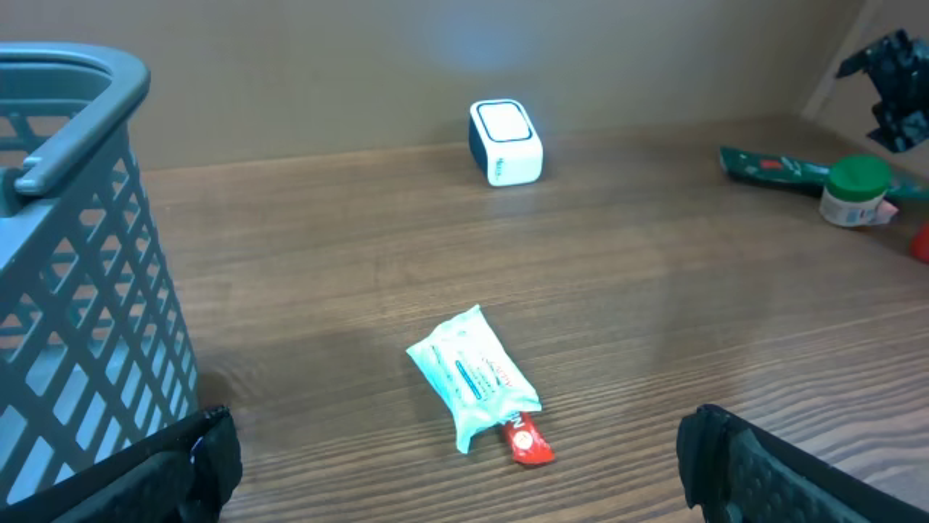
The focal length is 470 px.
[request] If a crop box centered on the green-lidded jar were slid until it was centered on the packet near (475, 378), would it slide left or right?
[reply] Left.
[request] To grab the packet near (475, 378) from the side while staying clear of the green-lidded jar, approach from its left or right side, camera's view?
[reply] Left.
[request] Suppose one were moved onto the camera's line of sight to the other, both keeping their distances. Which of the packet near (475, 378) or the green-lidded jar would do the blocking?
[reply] The packet.
